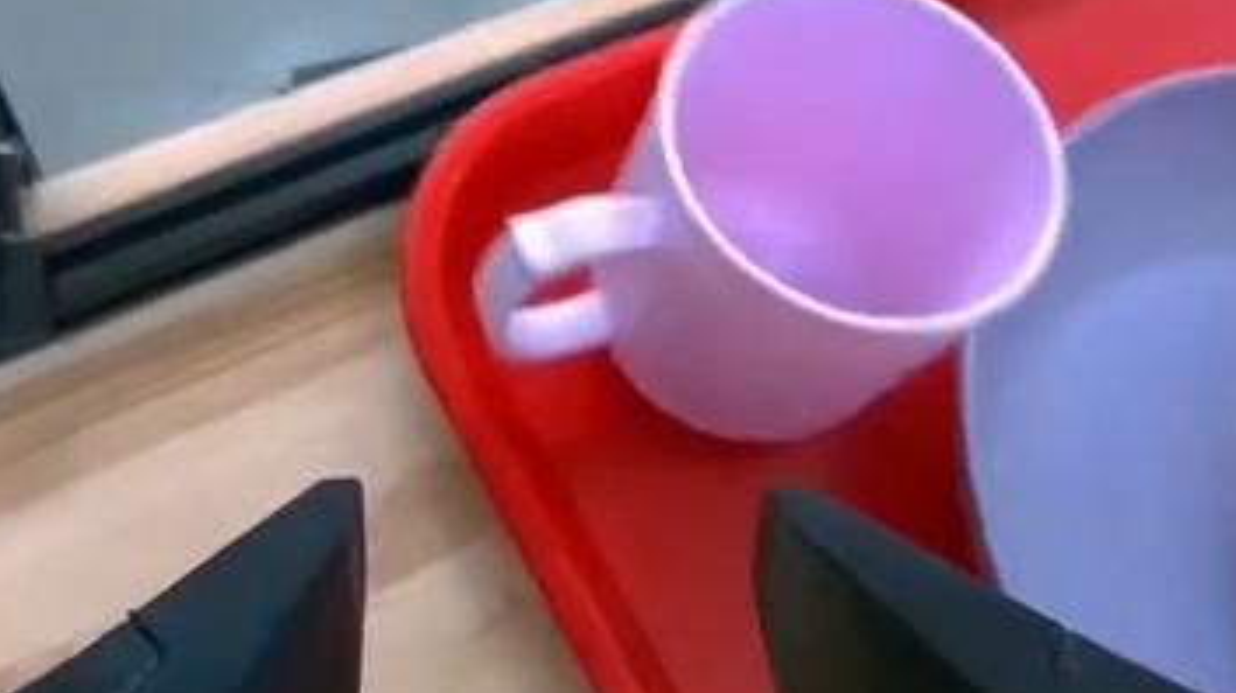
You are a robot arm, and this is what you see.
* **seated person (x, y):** Not in the image.
* **pixel of the lavender cup:** (814, 197)
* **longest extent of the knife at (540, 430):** Not in the image.
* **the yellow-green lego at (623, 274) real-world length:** No yellow-green lego in this image.
